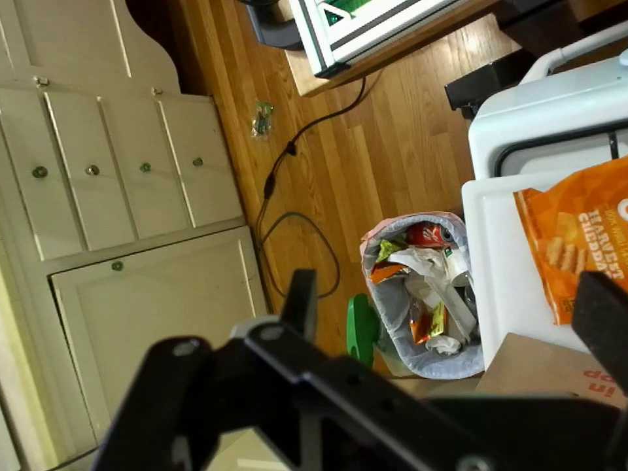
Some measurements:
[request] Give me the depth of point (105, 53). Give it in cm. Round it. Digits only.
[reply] 157
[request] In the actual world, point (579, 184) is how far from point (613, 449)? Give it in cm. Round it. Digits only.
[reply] 39
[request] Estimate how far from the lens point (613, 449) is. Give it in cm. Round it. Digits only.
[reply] 7
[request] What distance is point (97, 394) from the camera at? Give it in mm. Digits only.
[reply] 1372
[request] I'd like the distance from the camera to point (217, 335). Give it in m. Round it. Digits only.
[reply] 1.76
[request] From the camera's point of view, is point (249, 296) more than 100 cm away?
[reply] Yes
